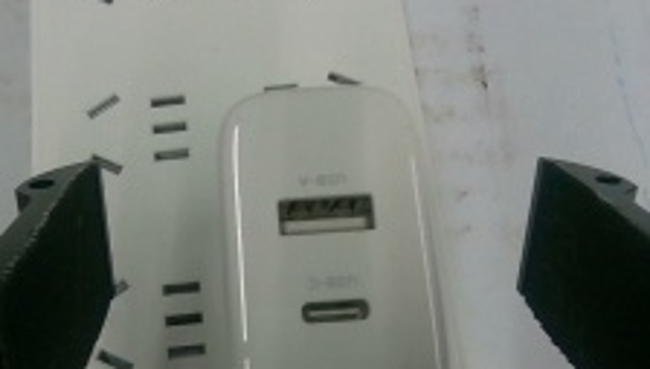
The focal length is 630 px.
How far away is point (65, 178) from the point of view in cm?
9.6

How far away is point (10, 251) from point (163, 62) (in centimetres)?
7.4

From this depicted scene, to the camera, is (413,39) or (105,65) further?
(413,39)

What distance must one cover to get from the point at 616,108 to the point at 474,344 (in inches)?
3.03

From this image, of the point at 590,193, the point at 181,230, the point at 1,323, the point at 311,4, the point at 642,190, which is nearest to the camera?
the point at 1,323

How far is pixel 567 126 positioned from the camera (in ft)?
0.585

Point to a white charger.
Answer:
(329, 283)

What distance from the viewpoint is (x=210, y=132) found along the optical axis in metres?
0.138

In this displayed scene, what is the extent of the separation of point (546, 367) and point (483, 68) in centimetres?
8.2

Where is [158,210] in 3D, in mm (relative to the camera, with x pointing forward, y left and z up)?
(131, 35, -6)

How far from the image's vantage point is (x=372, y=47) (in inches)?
5.78

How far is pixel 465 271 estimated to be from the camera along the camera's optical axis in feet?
0.533

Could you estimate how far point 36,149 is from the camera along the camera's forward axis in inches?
5.25

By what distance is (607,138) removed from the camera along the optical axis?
17.8 centimetres

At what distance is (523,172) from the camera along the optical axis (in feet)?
0.567

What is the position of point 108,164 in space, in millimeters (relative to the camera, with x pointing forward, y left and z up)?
(133, 47, 4)

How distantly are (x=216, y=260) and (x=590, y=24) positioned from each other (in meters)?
0.129

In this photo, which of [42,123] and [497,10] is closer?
[42,123]
